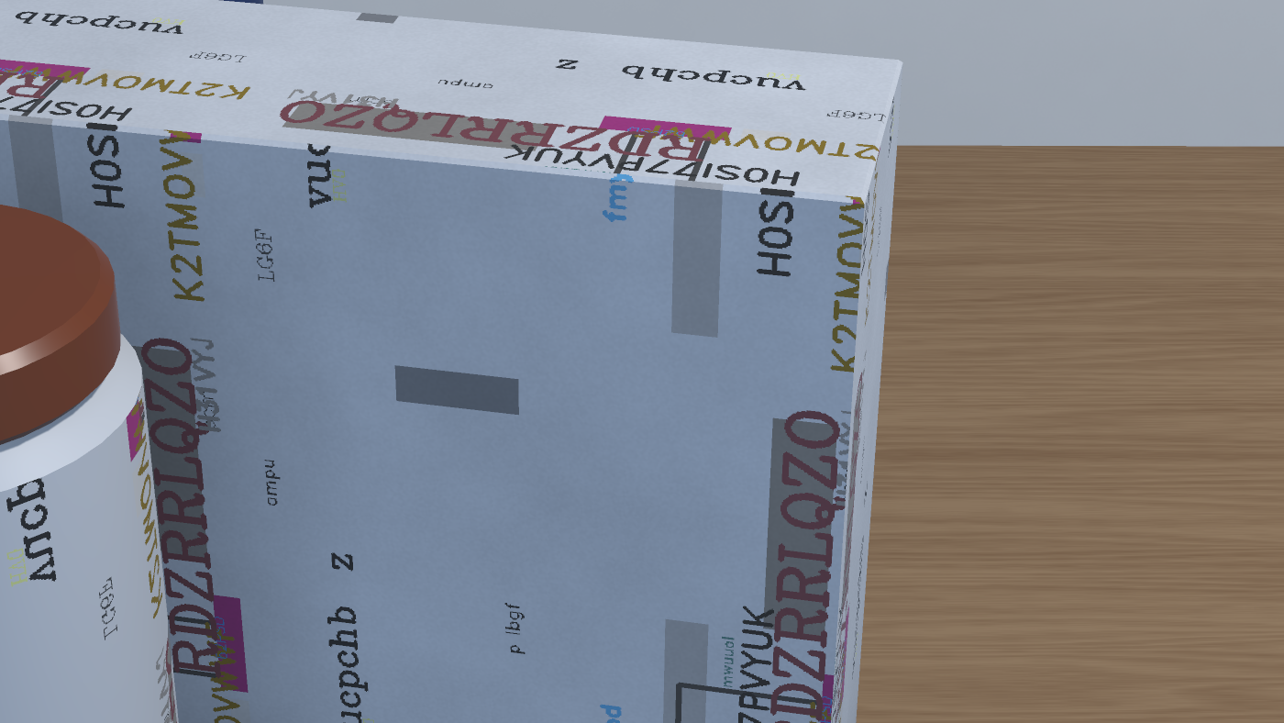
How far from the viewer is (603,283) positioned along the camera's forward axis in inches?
16.22

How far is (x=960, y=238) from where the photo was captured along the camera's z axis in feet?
2.388

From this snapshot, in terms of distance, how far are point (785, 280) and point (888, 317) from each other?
0.283 meters

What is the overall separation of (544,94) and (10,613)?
13.0 cm

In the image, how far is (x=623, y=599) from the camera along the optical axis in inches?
17.46

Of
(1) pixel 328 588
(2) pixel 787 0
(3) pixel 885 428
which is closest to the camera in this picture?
(1) pixel 328 588

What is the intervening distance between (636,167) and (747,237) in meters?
0.022

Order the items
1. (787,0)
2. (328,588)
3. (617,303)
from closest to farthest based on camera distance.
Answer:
(617,303) < (328,588) < (787,0)

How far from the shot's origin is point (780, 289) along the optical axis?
15.97 inches

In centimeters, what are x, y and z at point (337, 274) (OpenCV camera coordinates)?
(-5.3, -1.5, 42.1)

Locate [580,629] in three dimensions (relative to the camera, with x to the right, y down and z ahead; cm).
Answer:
(-1.2, 5.0, 44.9)

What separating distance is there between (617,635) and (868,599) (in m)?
0.131

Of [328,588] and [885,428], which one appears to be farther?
[885,428]

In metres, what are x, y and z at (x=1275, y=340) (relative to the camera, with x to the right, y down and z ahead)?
(0.177, -0.006, 0.675)

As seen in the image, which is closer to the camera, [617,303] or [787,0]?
[617,303]

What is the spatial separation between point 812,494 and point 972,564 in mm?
163

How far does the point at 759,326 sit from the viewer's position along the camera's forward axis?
0.410 m

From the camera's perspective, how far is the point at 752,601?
1.437ft

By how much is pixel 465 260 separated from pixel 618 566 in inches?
2.58

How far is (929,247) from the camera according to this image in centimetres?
72.2

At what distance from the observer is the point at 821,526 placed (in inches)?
16.82

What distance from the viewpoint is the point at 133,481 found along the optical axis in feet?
1.286

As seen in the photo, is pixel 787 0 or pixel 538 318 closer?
pixel 538 318
